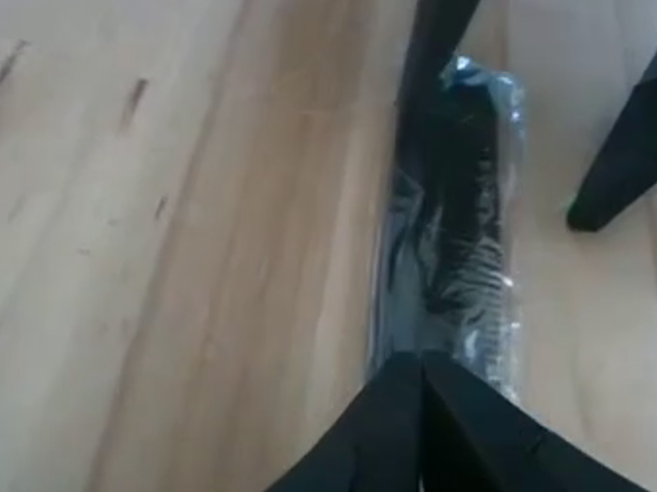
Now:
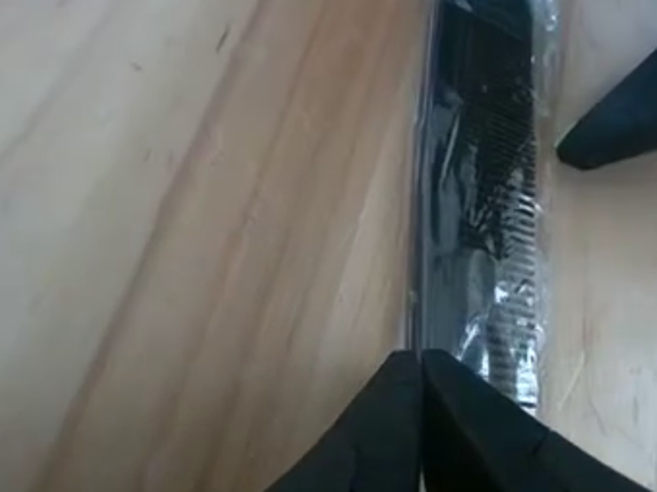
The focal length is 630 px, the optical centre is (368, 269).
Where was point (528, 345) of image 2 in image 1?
hidden
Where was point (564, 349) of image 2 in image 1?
hidden
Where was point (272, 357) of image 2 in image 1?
out of view
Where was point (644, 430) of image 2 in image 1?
out of view
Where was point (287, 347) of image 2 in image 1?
out of view
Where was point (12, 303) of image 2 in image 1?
out of view
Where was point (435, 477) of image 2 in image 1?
on the gripper
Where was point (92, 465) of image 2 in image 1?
out of view
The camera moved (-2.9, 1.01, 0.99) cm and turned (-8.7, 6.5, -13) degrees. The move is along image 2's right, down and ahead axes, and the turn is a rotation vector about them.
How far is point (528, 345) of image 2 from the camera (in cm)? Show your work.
Match in image 1: hidden, so can't triangulate
Depth by eye ≈ 12.5 cm
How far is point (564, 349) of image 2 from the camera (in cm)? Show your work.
Match in image 1: hidden, so can't triangulate
Depth by eye ≈ 13.1 cm
